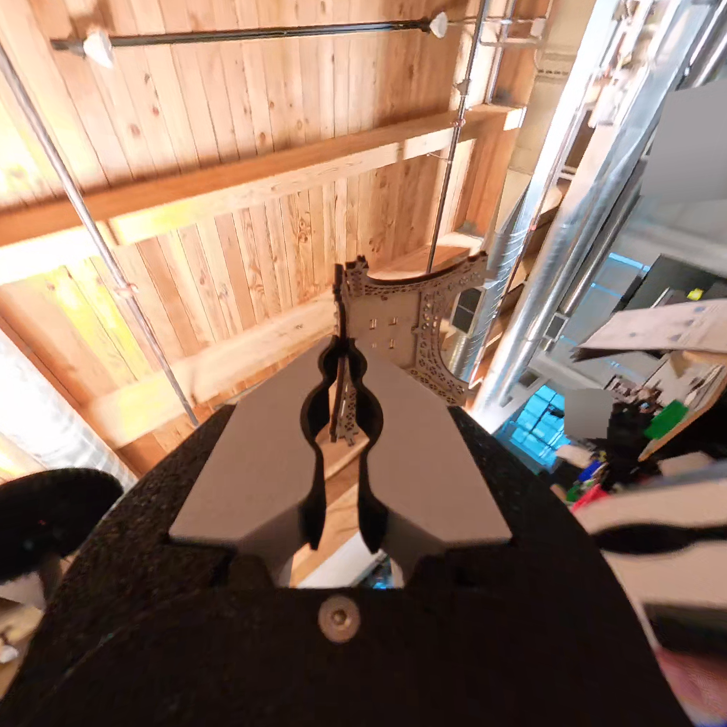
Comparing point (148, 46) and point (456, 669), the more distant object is point (148, 46).
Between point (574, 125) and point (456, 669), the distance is 540.8 centimetres.
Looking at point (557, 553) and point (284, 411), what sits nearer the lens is point (557, 553).
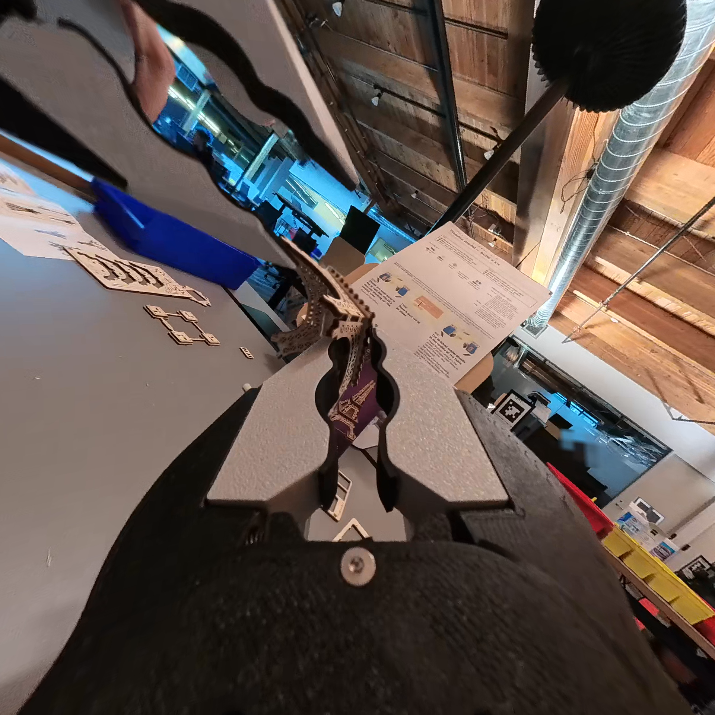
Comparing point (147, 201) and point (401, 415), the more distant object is point (147, 201).
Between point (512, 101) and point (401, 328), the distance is 397.6 centimetres.
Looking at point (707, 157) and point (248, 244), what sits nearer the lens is point (248, 244).
